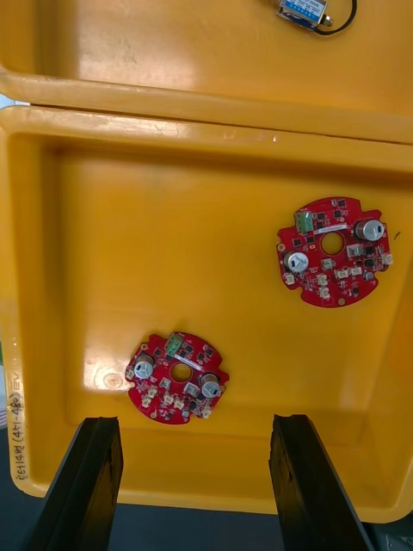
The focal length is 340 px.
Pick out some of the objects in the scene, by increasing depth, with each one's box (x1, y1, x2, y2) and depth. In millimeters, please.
- yellow plastic tray: [0, 0, 413, 143], 245 mm
- red circuit board: [277, 197, 392, 307], 278 mm
- yellow plastic tray: [0, 107, 413, 522], 281 mm
- red circuit board: [126, 331, 229, 424], 316 mm

